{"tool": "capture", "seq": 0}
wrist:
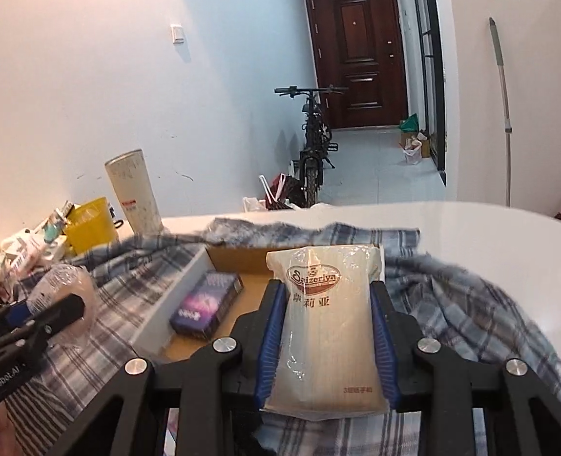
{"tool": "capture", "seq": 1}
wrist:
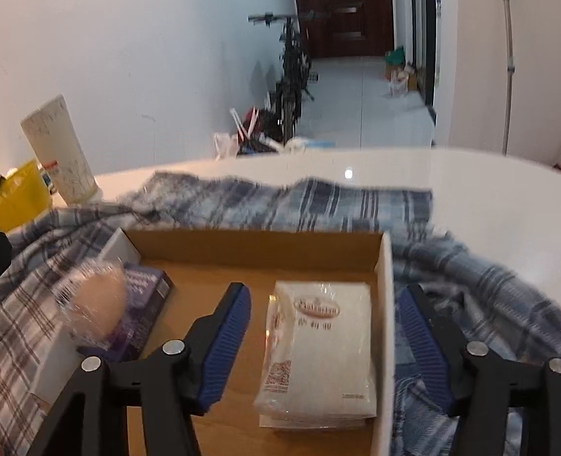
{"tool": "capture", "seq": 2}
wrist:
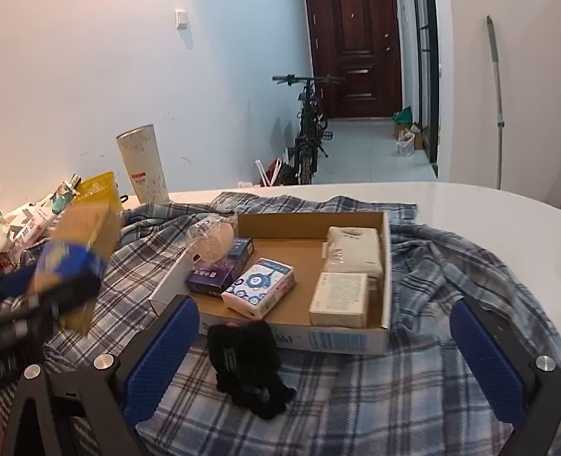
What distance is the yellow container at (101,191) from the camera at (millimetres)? 520 millimetres or so.
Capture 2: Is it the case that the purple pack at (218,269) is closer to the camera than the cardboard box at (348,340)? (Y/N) N
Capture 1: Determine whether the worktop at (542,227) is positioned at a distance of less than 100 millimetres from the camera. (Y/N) N
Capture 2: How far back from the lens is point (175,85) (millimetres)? Maybe 1217 millimetres.
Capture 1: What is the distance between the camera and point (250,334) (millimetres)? About 204 millimetres.
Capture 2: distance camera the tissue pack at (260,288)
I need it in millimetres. 312 millimetres from the camera.
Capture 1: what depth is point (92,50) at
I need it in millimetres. About 747 millimetres from the camera.
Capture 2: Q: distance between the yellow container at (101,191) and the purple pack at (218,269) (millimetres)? Approximately 349 millimetres.
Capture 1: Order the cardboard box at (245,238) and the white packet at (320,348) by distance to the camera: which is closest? The white packet.
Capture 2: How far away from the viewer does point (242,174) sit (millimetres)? The depth is 1971 millimetres.
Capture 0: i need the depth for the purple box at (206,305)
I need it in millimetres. The camera is 333 millimetres from the purple box at (206,305).
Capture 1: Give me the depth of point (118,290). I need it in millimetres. It's roughly 192 millimetres from the lens.
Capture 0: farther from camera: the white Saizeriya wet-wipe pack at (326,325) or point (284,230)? Point (284,230), it's more distant.
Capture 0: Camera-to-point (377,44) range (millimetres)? The camera is 3256 millimetres from point (377,44).
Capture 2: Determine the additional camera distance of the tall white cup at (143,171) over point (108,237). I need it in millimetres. I'd say 374 millimetres.
